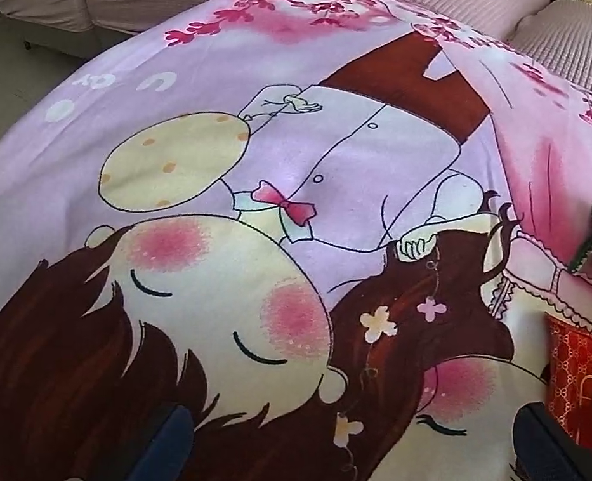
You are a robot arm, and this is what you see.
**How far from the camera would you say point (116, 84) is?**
About 0.200 meters

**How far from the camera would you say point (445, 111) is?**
About 0.190 meters

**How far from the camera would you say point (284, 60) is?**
About 0.209 meters

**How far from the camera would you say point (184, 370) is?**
About 0.122 meters

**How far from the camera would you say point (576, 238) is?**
About 0.158 meters

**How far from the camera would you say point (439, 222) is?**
About 0.154 meters

